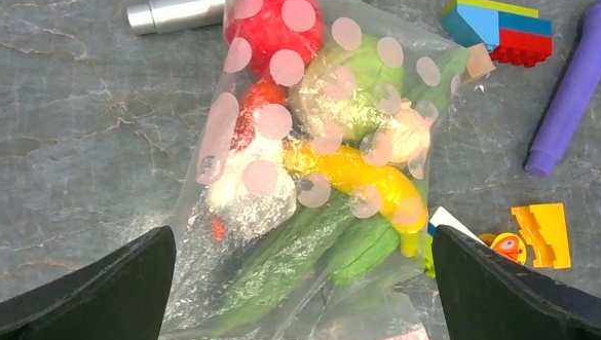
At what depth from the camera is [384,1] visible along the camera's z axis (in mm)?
467

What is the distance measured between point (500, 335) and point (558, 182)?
446 mm

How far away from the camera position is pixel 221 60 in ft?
1.384

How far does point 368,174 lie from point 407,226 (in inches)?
2.32

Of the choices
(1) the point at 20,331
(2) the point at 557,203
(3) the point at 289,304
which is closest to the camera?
(1) the point at 20,331

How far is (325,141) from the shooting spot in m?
0.327

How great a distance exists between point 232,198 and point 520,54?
348 mm

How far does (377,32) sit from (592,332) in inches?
12.47

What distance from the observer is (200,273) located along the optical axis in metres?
0.315

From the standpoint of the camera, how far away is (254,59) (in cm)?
32.5

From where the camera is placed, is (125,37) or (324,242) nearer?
(324,242)

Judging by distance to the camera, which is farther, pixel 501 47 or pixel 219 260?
pixel 501 47

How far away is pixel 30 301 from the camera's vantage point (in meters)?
0.088

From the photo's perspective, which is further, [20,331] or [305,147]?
[305,147]

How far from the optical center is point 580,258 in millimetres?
465

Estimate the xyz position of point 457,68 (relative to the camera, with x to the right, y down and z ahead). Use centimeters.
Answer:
(13.9, -9.0, 39.1)

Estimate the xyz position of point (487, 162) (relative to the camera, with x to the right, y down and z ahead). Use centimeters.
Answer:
(19.6, -0.7, 46.0)

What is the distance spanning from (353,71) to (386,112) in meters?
0.040

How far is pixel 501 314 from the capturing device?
96 millimetres

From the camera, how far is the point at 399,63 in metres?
0.354

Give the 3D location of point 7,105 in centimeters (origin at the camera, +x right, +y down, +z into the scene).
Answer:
(-24.7, -5.5, 37.9)

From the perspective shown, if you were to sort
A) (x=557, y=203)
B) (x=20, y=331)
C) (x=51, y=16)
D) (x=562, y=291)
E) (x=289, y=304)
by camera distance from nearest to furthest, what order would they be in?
(x=20, y=331)
(x=562, y=291)
(x=289, y=304)
(x=51, y=16)
(x=557, y=203)

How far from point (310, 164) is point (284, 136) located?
2.9 centimetres
